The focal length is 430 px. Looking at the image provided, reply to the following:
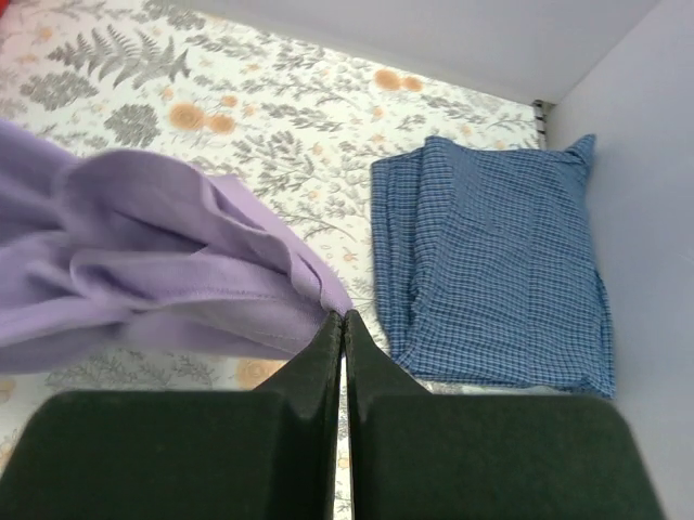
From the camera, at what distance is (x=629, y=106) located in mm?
560

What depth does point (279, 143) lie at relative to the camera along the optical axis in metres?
0.529

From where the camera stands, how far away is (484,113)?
651 mm

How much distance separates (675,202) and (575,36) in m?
0.288

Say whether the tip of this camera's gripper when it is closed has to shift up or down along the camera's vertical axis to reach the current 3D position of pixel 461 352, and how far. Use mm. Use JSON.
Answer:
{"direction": "down", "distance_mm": 76}

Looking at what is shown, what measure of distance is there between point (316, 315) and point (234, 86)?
465mm

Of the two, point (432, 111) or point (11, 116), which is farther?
point (432, 111)

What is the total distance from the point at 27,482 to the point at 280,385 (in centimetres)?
5.4

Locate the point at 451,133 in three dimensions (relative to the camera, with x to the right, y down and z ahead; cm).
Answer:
(15.1, -19.0, 61.5)

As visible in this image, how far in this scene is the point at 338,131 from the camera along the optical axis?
0.562 metres

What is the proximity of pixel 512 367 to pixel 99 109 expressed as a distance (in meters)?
0.546

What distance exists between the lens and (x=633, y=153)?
538mm

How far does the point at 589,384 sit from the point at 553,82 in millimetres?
474

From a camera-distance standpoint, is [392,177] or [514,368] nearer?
[514,368]

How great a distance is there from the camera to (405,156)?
1.798 feet

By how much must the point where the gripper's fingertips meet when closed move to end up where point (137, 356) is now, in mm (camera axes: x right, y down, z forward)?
(-195, 67, 246)

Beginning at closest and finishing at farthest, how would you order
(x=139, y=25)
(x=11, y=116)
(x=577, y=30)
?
1. (x=11, y=116)
2. (x=139, y=25)
3. (x=577, y=30)

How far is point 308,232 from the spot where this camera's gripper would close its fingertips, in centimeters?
35.2

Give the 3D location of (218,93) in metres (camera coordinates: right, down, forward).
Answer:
(-0.162, -0.216, 0.534)

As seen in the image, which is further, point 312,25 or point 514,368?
point 312,25

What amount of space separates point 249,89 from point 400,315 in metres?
0.348

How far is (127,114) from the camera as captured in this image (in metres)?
0.489

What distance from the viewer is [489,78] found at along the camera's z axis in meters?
0.674

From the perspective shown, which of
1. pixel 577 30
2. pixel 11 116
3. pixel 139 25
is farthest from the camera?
pixel 577 30

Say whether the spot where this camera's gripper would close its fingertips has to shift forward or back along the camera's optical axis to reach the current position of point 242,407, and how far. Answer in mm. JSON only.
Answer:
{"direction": "back", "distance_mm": 116}

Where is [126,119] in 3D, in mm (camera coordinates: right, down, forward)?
(-254, -167, 486)

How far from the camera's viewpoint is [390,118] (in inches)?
23.41
